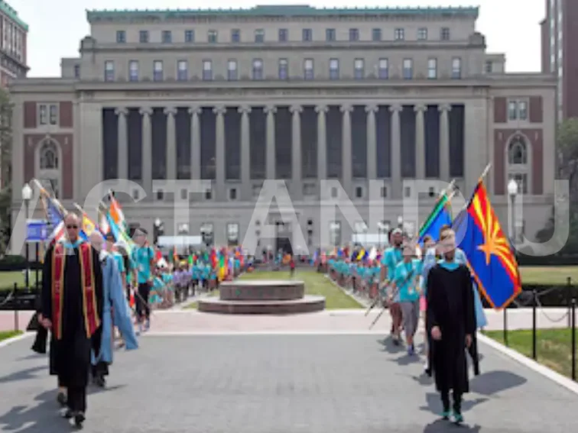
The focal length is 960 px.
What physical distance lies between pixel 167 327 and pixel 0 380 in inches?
381

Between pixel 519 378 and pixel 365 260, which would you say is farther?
pixel 365 260

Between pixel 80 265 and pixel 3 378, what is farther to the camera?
pixel 3 378

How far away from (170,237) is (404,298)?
60363 mm

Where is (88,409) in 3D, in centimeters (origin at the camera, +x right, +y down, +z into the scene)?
(-271, 261, 1289)

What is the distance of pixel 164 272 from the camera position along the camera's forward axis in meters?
34.1

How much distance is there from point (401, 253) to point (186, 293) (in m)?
20.5

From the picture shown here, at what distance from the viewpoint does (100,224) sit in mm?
24258

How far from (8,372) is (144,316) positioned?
7.15m

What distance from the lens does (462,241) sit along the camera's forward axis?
62.5 ft

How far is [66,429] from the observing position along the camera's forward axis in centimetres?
1150

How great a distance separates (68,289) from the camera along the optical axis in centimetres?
1194

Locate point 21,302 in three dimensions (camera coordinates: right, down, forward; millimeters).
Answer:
(-8986, 2872, 32046)

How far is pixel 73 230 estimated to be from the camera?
470 inches

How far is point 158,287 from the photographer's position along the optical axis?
1186 inches

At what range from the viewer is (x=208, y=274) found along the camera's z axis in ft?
146

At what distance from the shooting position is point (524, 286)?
3549cm

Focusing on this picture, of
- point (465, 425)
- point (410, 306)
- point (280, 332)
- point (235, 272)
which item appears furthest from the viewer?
point (235, 272)

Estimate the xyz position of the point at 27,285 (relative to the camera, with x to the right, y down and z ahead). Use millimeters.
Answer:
(-9646, 2536, 35203)

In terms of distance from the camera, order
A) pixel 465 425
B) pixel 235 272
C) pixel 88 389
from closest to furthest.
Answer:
pixel 465 425
pixel 88 389
pixel 235 272

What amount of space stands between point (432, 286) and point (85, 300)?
4.38 m

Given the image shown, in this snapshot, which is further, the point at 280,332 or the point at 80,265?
the point at 280,332

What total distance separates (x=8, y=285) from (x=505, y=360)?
98.8 ft
